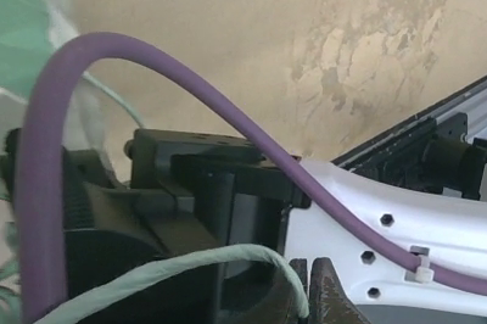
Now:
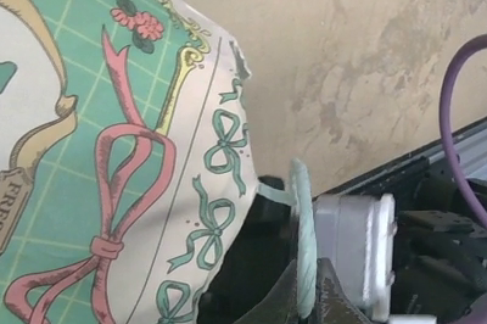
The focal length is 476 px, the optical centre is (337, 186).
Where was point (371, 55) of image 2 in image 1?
[372, 14]
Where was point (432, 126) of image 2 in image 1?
[438, 85]
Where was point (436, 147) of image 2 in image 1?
[443, 107]
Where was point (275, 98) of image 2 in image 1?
[274, 66]
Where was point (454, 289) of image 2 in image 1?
moved
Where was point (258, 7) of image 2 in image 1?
out of view
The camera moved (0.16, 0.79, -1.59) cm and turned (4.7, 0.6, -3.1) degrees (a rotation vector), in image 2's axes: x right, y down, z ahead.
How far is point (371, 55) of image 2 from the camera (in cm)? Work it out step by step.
In image 1: (372, 14)
Lens distortion: small
With the camera's turn undone = (372, 14) rotated by (-4.7, -0.6, 3.1) degrees = (374, 59)
Parallax in y = 59 − 55 = 4 px, too small to triangulate
Depth ≈ 52.8 cm
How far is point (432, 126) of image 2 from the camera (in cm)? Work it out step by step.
In image 1: (438, 85)
Lens distortion: small
With the camera's turn undone = (438, 85) rotated by (-4.7, -0.6, 3.1) degrees = (436, 131)
Parallax in y = 131 − 126 = 5 px, too small to triangulate
Depth ≈ 65.8 cm
